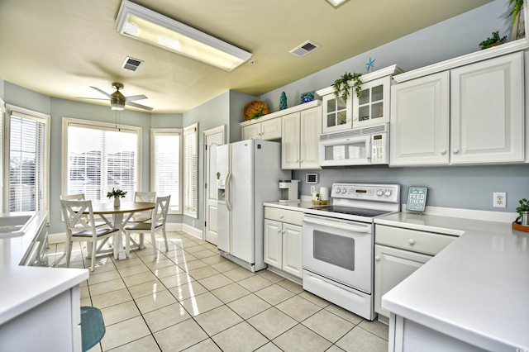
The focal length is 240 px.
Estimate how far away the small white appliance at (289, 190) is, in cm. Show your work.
Endpoints: (288, 180), (288, 201)
Actual span ≈ 30.7 cm
Span in the image = 201 - 180 = 21 px
Distance = focal length * actual span / span in the image = 240 * 30.7 / 21 = 350.9 cm
